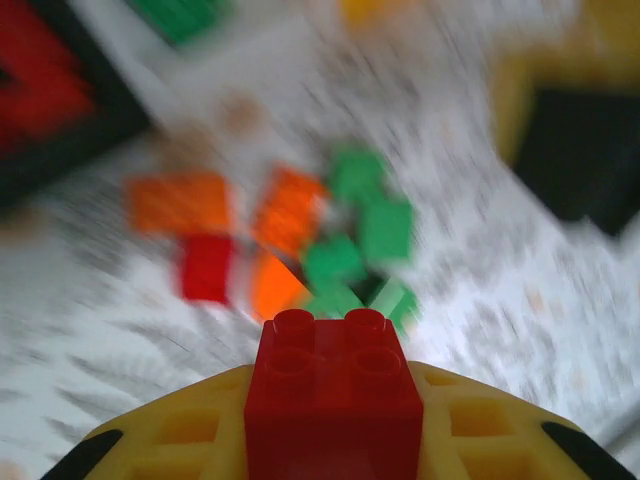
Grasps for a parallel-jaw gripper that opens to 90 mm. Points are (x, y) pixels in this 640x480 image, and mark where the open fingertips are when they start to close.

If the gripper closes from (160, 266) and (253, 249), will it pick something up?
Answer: No

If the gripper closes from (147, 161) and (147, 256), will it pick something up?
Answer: Yes

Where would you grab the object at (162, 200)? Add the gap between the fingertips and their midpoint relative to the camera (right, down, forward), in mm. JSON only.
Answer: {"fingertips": [[184, 313], [186, 168]], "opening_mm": 88, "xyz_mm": [-84, 0, 237]}

